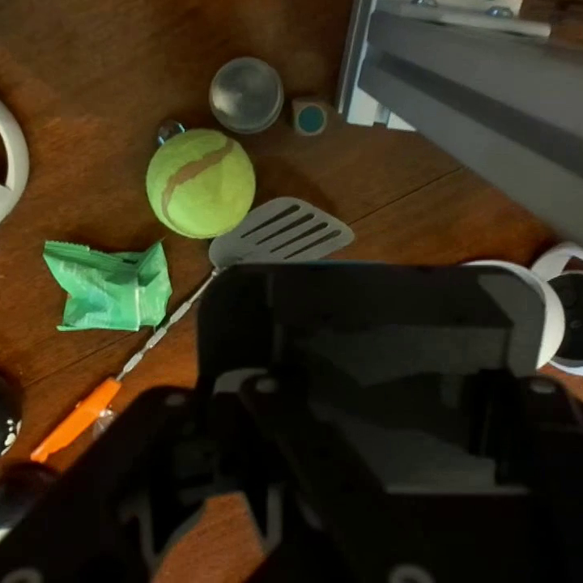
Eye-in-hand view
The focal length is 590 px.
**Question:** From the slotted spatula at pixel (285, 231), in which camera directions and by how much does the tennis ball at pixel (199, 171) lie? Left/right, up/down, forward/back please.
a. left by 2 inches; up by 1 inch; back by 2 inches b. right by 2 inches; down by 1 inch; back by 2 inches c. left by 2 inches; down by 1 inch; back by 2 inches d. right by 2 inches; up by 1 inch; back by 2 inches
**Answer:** a.

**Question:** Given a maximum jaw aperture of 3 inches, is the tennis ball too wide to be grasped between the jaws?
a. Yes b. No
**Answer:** b.

